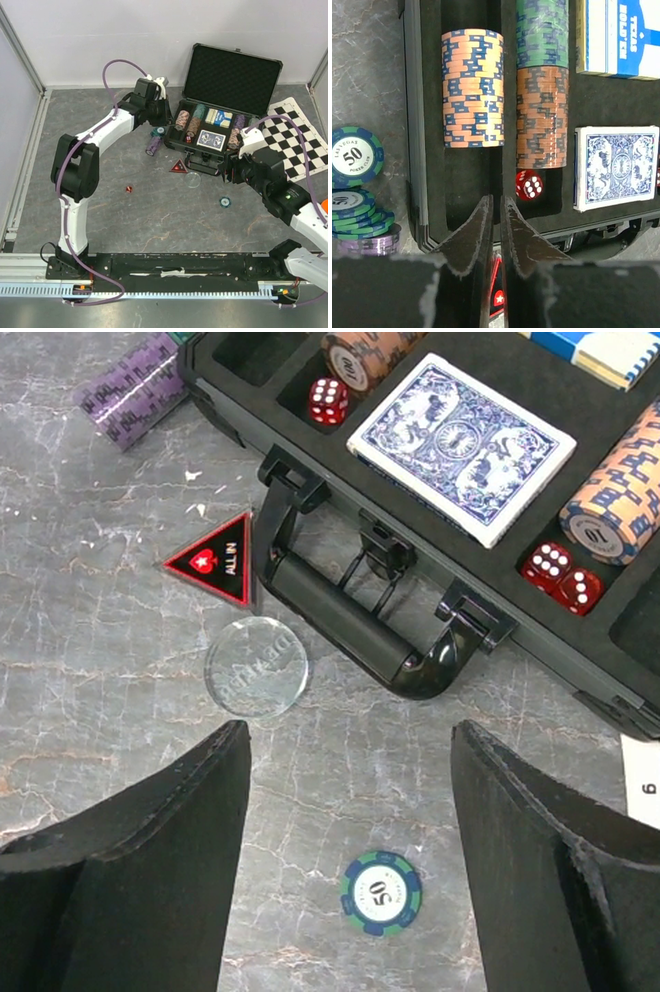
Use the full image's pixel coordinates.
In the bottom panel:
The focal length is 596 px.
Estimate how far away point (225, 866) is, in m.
0.12
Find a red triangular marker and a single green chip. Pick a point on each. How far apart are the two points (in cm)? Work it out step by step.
Red triangular marker: at (214, 560), depth ≈ 34.7 cm
Single green chip: at (382, 891), depth ≈ 29.6 cm
Difference across the image ≈ 19.8 cm
Depth difference = 34.7 - 29.6 = 5.1 cm
Distance = sqrt(difference across the image^2 + depth difference^2) = sqrt(19.8^2 + 5.1^2) = 20.4 cm
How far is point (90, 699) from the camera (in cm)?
34.3
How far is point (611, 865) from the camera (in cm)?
6.1
